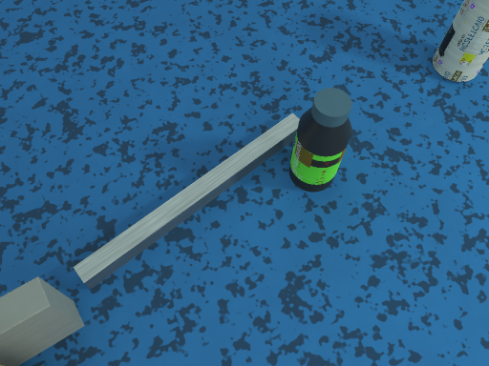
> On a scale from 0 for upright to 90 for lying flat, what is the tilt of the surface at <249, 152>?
90°
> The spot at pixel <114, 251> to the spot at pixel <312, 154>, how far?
0.190 m
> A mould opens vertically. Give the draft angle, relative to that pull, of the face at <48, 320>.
0°
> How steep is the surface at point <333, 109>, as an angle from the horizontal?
0°
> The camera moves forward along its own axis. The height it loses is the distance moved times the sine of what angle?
61°
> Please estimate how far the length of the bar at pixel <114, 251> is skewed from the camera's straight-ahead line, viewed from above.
48°
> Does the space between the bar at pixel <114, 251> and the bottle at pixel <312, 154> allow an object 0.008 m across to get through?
yes
